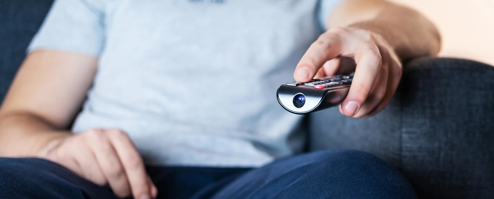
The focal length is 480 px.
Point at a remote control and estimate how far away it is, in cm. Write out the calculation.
Location: (313, 94)
Edge pixels: (278, 102), (351, 83)
Size in the image = √((351 - 278)² + (102 - 83)²) = 75 px
Real size ≈ 8.5 cm
Depth = focal length × real size / size in the image = 480 × 8.5 / 75 = 54.4 cm
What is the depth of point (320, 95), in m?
0.530
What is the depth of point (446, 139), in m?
0.736
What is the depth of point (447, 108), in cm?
73.6
